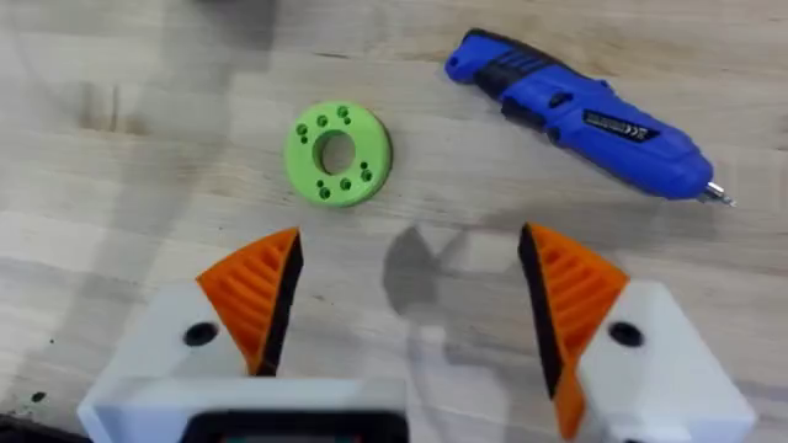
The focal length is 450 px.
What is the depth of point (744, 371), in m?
0.329
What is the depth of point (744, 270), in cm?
33.3
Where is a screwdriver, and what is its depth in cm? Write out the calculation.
Pixel: (579, 113)
Edge pixels: (458, 46), (722, 191)
Span in the image = √((722 - 458)² + (191 - 46)²) = 301 px
Physical span ≈ 21.8 cm
Distance from the camera = focal length · physical span / span in the image = 450 · 21.8 / 301 = 32.6 cm
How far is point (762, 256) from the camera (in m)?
0.331
